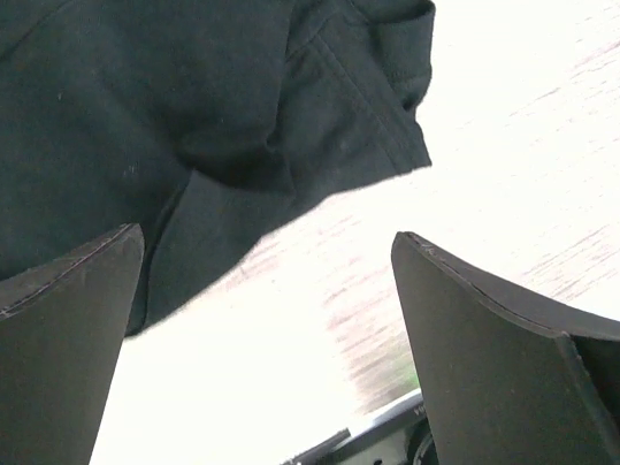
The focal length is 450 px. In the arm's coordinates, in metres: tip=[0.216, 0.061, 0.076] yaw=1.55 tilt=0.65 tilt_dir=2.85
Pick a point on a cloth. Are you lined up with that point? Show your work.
Cloth: at (188, 76)
Where the gripper would land if lowered vertically: (243, 202)
Gap right in the picture ~ -0.022 m
Gap up in the picture ~ 0.053 m
Picture right, in the arm's axes = (cos(yaw), sin(yaw)) = (cos(1.55), sin(1.55)) = (0.021, 1.000)
Picture up, in the arm's axes = (-sin(yaw), cos(yaw)) = (-1.000, 0.021)
Move = gap right * picture right + gap up * picture up = -0.022 * (0.021, 1.000) + 0.053 * (-1.000, 0.021) = (-0.053, -0.021) m
Target = tip + move = (0.216, 0.061) + (-0.053, -0.021) = (0.163, 0.040) m
Distance to move = sqrt((-0.053)**2 + (-0.021)**2) = 0.057 m
Lined up (within 0.02 m)? 0.057 >= 0.02, so no
